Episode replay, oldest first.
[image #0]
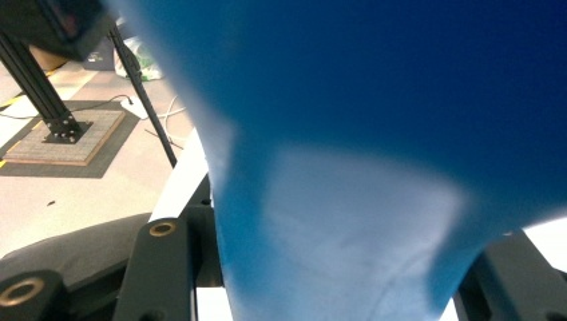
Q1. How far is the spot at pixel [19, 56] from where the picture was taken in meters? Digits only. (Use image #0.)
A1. 1.27

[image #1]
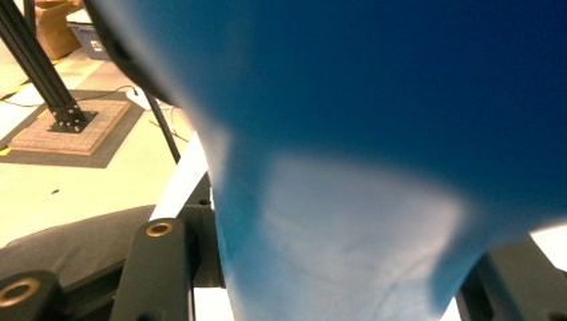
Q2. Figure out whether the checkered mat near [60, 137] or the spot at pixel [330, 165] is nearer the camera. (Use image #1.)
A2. spot at pixel [330, 165]

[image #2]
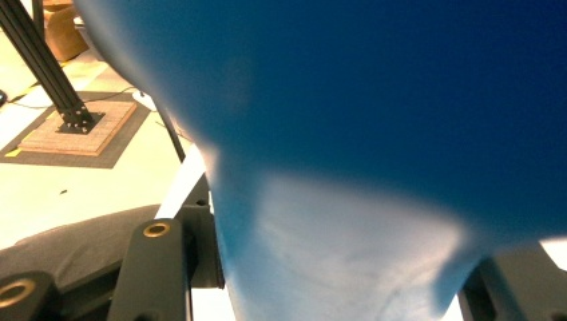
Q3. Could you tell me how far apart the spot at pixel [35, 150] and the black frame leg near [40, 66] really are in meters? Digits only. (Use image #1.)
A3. 0.40

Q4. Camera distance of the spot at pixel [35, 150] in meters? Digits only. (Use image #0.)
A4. 1.42

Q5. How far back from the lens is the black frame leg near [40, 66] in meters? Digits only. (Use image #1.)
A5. 1.34

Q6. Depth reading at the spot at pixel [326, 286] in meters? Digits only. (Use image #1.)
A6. 0.07

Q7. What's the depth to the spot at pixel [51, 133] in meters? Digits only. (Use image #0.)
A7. 1.51

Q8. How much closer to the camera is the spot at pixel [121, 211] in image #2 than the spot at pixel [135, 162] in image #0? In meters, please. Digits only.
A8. 0.94

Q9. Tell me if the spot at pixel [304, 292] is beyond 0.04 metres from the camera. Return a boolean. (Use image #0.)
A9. true

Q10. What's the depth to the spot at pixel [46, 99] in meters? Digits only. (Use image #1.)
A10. 1.42

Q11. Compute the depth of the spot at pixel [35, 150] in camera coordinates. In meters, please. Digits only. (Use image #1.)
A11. 1.38

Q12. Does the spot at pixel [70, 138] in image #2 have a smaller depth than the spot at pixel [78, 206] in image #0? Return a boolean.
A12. false

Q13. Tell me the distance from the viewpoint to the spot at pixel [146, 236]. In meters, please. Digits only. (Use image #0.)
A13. 0.07

